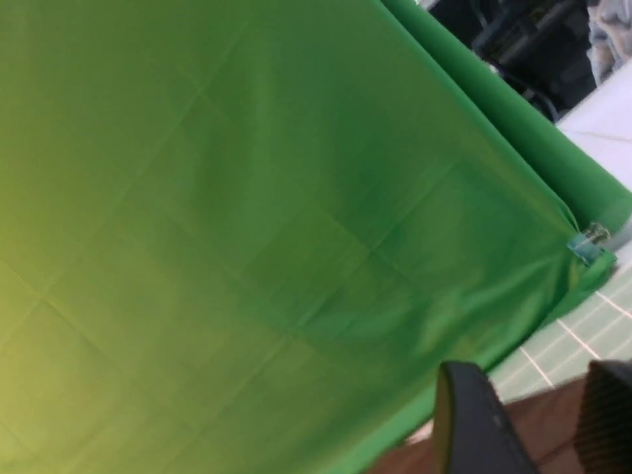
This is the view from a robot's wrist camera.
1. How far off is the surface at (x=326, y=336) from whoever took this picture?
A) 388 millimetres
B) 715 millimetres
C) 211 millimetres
B
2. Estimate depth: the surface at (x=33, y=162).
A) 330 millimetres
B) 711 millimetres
B
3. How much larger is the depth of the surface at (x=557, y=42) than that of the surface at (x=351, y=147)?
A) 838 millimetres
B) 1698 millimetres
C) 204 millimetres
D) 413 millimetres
B
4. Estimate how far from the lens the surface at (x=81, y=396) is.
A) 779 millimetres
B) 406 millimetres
A
